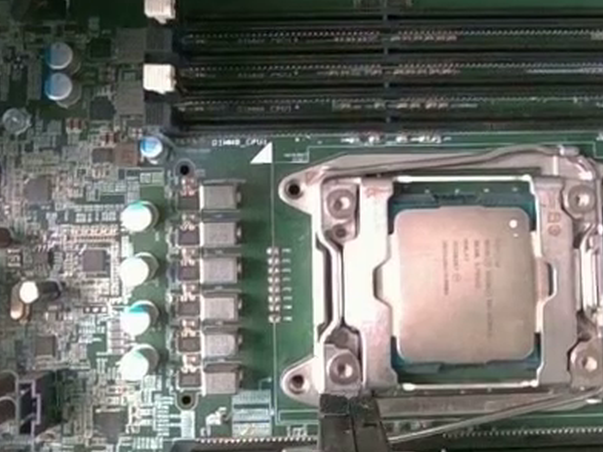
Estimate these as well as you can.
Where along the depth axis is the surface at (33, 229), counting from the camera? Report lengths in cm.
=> It's 17.9 cm away.
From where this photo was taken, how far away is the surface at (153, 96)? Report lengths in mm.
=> 165 mm.
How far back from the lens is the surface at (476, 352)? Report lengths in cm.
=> Looks like 17.0 cm.
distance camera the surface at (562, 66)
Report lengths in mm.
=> I'd say 176 mm.
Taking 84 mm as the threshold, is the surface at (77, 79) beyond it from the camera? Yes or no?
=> yes
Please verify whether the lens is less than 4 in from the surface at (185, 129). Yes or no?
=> no
